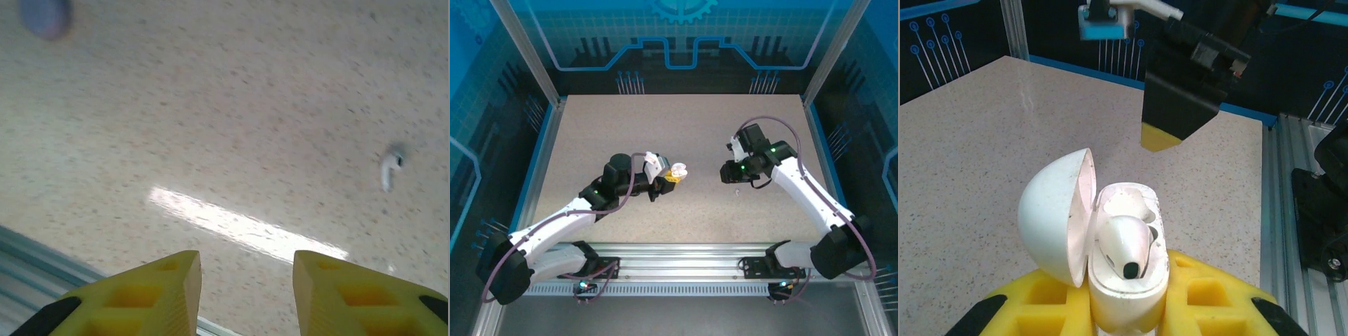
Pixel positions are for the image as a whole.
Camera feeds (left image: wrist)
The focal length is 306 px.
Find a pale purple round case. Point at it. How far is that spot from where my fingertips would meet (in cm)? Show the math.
Where the fingertips would meet: at (246, 265), depth ≈ 9.3 cm
Pale purple round case: at (45, 9), depth ≈ 27.5 cm
Forward = object depth − fingertip depth = 27.5 − 9.3 = 18.2 cm
Right of the fingertips ≈ -18.1 cm
Down from the fingertips ≈ -16.4 cm
Distance = √(forward² + right² + down²) = √(18.2² + (-18.1)² + (-16.4)²) = 30.5 cm
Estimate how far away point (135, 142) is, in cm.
28.7
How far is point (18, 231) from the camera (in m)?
0.350
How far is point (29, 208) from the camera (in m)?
0.340
